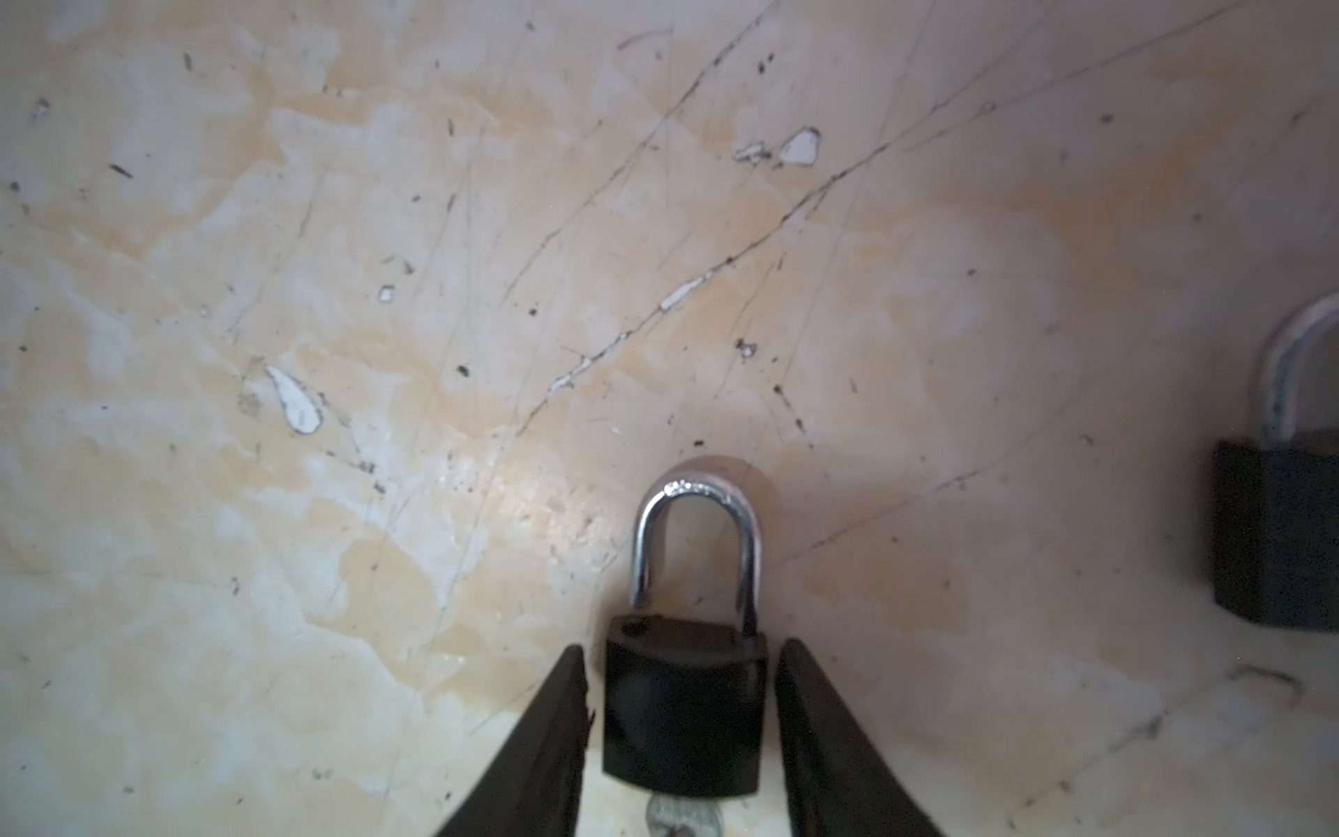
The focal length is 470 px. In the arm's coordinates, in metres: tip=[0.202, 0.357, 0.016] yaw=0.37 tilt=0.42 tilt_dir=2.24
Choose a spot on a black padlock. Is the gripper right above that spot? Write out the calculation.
Black padlock: at (685, 672)
Where the gripper would land: (673, 677)
Offset right in the picture ≈ 0.003 m
Offset up in the picture ≈ 0.005 m
Picture right, in the arm's axes = (cos(yaw), sin(yaw)) = (cos(0.37), sin(0.37)) = (0.932, 0.362)
Picture up, in the arm's axes = (-sin(yaw), cos(yaw)) = (-0.362, 0.932)
Move = offset right × picture right + offset up × picture up = 0.003 × (0.932, 0.362) + 0.005 × (-0.362, 0.932) = (0.001, 0.006) m
Target = tip + move = (0.202, 0.357) + (0.001, 0.006) = (0.203, 0.363) m
Length of the move = √(0.001² + 0.006²) = 0.006 m
Lined up (within 0.02 m)? 0.006 < 0.02, so yes
